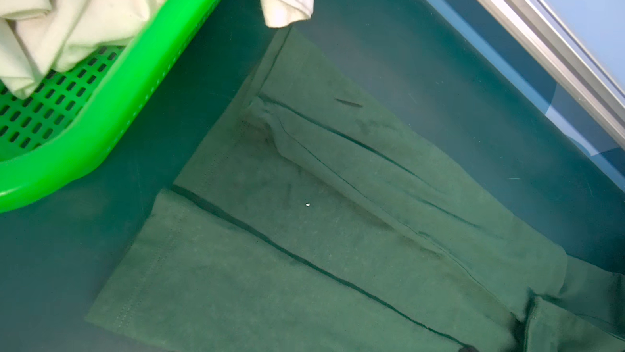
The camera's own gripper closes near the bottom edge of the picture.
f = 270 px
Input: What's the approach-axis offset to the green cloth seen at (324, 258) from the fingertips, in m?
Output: about 0.130 m
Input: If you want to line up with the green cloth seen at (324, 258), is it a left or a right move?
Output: right
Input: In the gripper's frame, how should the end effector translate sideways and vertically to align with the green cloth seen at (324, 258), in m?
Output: right 0.011 m and down 0.069 m
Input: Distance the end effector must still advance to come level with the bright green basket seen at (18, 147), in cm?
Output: about 10.4 cm
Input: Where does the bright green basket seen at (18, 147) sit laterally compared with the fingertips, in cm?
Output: left 18.7 cm
